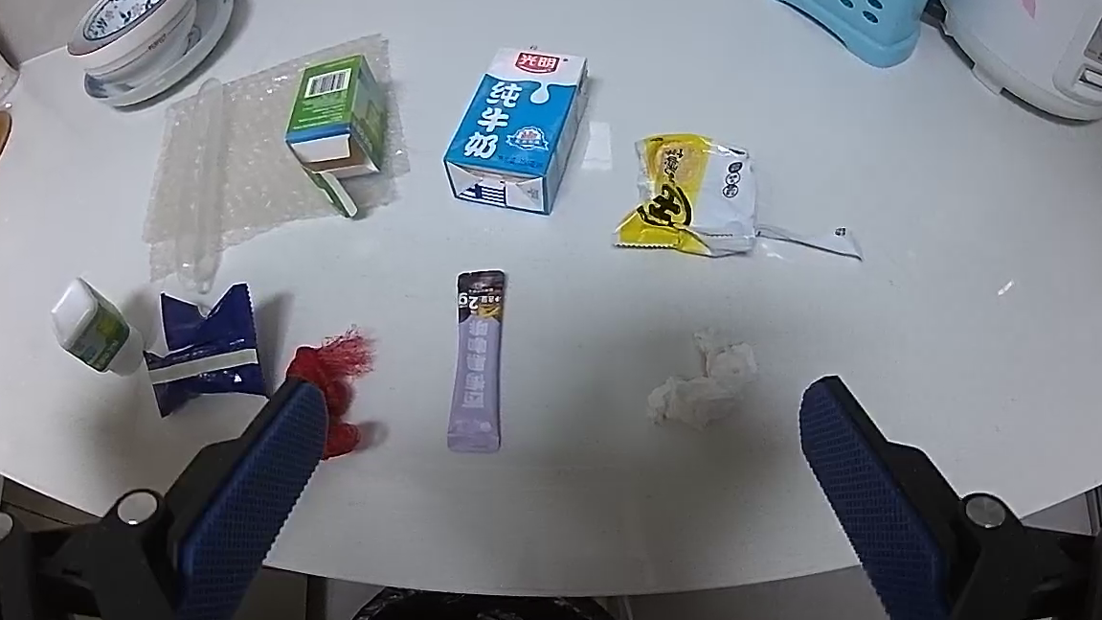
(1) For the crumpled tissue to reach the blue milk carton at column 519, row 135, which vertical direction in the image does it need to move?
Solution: Up.
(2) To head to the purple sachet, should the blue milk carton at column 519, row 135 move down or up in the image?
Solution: Down.
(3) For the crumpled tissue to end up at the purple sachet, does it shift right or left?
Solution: Left.
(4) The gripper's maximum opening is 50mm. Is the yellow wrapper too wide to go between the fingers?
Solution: Yes.
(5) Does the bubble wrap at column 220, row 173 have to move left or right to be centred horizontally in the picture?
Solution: Right.
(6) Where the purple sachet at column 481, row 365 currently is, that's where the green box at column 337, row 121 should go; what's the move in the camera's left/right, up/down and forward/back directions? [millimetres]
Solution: 99mm right, 142mm down and 37mm back.
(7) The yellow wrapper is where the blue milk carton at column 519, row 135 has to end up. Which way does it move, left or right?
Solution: Right.
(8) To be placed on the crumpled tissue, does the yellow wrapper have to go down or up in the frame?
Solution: Down.
